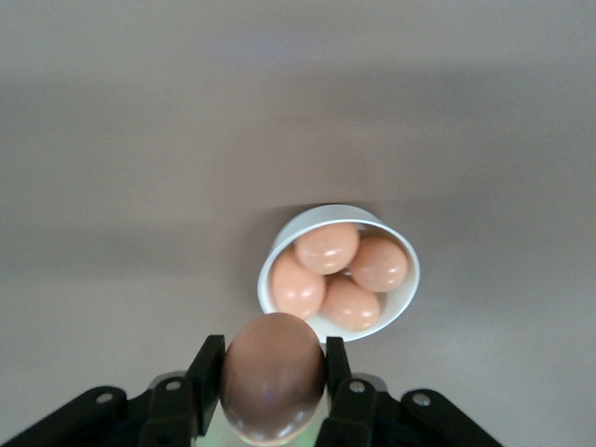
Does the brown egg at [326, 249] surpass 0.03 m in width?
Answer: Yep
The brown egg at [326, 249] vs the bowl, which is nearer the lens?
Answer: The brown egg
